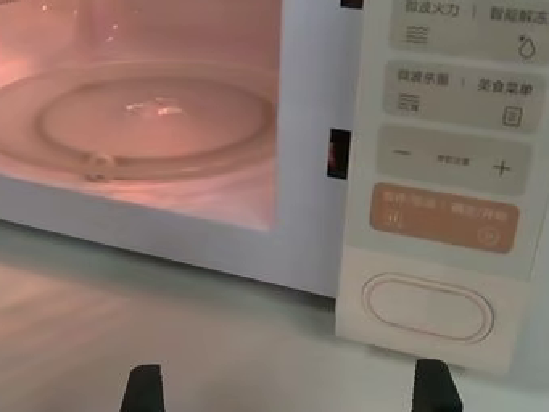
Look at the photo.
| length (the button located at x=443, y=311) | 5.7 cm |
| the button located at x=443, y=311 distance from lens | 28.0 cm |
